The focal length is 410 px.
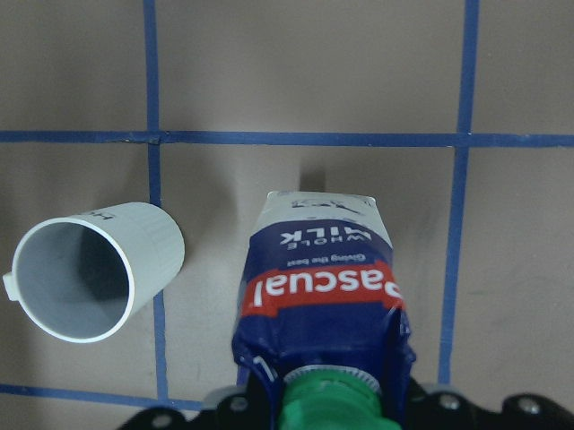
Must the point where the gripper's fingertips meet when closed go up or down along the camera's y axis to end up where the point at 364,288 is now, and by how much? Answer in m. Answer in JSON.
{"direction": "up", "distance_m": 0.035}

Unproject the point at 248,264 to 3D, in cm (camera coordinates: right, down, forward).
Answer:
(-1.7, 2.0, 15.9)

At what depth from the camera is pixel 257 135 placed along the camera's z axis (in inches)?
12.85

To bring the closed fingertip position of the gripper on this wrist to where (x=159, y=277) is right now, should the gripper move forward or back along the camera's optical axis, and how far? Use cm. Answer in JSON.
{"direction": "forward", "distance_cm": 13.8}

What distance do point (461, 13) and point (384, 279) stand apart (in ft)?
0.81

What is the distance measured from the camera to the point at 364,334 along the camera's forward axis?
0.13m

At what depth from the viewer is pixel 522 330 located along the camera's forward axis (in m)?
0.33

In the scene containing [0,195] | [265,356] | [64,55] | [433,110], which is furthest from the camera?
[0,195]

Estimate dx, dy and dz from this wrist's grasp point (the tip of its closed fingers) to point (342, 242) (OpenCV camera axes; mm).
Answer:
(8, -48, 1)

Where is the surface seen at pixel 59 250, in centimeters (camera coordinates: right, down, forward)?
(-17.1, 2.8, 30.4)

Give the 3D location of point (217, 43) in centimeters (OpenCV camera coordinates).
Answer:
(-5.8, -13.0, 31.9)

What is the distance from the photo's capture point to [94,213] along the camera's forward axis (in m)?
0.28

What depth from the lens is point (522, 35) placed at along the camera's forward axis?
0.29 meters

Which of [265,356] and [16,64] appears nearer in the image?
[265,356]

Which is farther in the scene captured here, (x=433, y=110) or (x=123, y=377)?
(x=123, y=377)

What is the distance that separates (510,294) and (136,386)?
331 mm

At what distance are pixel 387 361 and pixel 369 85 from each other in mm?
235

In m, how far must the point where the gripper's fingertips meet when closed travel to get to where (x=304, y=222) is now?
0.06

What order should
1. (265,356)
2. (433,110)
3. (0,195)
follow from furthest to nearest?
(0,195) → (433,110) → (265,356)

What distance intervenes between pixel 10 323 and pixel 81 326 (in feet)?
0.50

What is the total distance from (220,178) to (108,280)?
0.417ft

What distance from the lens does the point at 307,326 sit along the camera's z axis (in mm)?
127

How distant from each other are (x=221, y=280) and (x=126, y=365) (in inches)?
4.85

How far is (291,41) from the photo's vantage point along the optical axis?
0.31m

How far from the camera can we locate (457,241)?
0.32m

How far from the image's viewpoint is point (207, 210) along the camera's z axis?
341 millimetres

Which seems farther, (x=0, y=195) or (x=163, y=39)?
(x=0, y=195)
